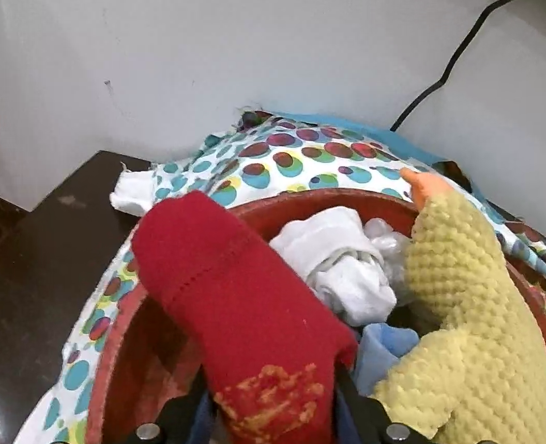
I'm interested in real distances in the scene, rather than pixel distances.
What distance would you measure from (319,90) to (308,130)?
8.2 centimetres

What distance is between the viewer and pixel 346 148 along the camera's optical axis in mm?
311

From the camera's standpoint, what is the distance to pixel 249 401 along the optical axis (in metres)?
0.08

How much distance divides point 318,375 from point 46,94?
74.5 cm

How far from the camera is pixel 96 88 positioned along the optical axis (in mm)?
481

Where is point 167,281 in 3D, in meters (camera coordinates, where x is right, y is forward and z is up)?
(-0.039, 0.112, -0.021)

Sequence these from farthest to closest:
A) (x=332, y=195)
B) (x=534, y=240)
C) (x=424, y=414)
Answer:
(x=534, y=240)
(x=332, y=195)
(x=424, y=414)

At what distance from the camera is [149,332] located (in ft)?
0.50

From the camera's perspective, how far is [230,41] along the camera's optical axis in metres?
0.37

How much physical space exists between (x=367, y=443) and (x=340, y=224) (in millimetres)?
135

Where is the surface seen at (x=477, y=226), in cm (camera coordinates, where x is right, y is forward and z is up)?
(10.9, 14.6, 0.3)

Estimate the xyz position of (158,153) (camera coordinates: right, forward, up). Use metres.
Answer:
(-0.201, 0.535, 0.127)

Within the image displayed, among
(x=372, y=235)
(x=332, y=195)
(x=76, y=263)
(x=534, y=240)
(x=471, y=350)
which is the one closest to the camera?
(x=471, y=350)

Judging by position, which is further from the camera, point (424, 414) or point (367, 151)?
point (367, 151)

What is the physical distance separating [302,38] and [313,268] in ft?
1.01

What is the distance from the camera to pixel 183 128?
482 mm

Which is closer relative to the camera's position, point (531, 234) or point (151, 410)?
point (151, 410)

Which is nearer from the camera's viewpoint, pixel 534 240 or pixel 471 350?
pixel 471 350

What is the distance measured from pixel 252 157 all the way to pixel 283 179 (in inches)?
1.72

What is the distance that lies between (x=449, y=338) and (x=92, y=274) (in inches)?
15.55

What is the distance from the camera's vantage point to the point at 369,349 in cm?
12.6

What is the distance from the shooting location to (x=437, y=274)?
0.481ft

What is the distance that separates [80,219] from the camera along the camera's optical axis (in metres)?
0.42
